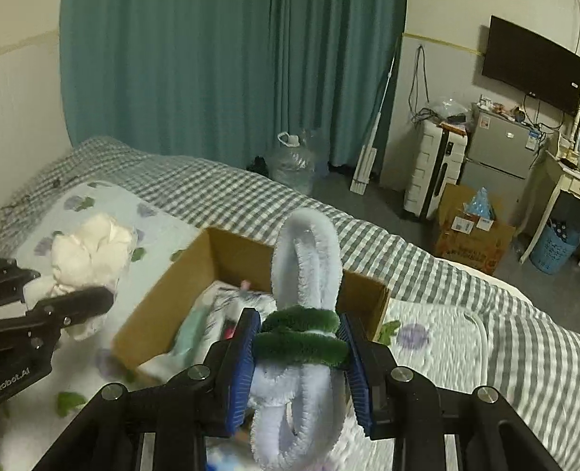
Find the depth of the floor box. If something is missing from the image, reply "NOT_FOUND".
124 centimeters.
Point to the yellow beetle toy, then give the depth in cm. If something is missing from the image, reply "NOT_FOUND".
NOT_FOUND
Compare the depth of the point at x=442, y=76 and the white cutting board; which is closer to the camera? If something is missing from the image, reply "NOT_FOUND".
NOT_FOUND
At which pixel can you see a checked sheet, and how far away, in cm? If something is missing from the image, reply "NOT_FOUND".
x=465, y=279, 40 centimeters
